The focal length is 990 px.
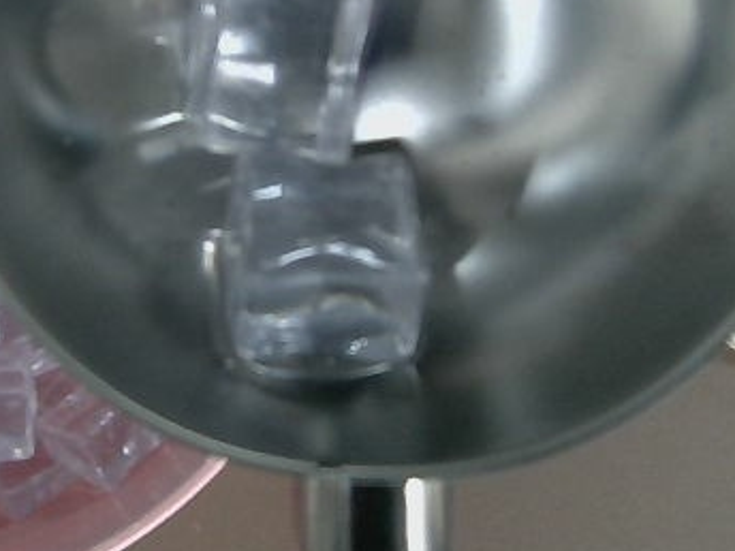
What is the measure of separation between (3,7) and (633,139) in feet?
0.266

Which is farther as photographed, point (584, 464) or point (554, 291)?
point (584, 464)

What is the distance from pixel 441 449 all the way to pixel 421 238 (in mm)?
28

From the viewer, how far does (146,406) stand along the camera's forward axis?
0.111 meters

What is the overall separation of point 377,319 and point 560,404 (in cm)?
2.4

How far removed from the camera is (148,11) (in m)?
0.123

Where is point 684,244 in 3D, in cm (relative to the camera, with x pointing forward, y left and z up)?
(12.8, -3.9, 0.4)

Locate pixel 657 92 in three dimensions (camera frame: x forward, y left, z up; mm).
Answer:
(128, -36, 23)

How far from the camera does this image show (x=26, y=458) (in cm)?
25.0

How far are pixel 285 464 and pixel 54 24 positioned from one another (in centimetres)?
6.1

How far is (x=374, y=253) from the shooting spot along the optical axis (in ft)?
0.389

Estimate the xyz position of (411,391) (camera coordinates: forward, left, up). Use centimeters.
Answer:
(11.8, -0.5, -1.4)

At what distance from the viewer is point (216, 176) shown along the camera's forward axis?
0.408ft

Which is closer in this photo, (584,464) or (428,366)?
(428,366)

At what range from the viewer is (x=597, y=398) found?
12.0cm

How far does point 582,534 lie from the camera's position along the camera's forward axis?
343 mm

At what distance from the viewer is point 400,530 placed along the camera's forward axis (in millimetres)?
108

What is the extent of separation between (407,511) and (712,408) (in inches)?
11.24

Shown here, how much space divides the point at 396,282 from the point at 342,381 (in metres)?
0.013

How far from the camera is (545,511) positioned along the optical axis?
1.120 feet
